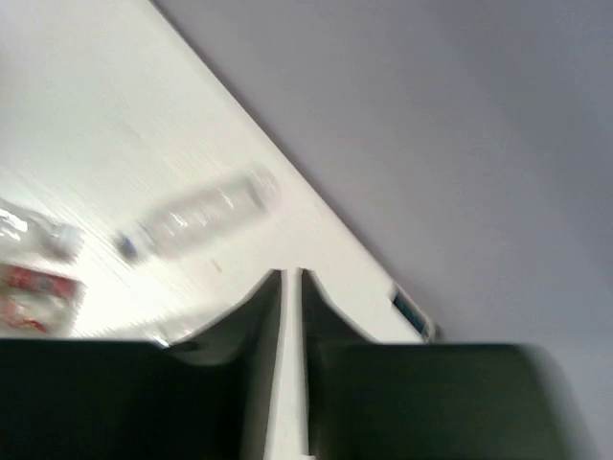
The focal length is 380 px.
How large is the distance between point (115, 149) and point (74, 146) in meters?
0.045

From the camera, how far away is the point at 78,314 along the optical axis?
1.338 feet

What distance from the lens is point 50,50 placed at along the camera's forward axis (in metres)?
0.451

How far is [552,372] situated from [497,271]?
0.535 feet

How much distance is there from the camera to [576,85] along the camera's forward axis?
0.347 metres

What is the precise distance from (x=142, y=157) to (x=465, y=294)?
1.802ft

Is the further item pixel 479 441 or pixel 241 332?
pixel 241 332

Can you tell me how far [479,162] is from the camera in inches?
17.95

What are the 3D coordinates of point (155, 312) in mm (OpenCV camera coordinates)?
(-183, 93, 452)

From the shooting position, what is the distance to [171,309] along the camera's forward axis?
1.519 feet

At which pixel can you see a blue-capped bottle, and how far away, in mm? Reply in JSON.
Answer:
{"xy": [201, 216], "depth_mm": 511}

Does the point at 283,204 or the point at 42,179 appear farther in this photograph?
the point at 283,204

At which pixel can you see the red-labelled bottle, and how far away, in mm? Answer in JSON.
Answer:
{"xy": [34, 287], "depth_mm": 376}

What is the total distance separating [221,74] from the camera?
1.920ft

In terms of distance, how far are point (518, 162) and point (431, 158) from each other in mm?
103

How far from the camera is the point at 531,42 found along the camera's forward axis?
0.343m

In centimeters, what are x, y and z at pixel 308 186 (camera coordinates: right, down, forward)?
(0.3, -8.2, 62.6)

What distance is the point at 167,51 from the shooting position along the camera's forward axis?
537 millimetres

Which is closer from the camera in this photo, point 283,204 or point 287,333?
point 287,333
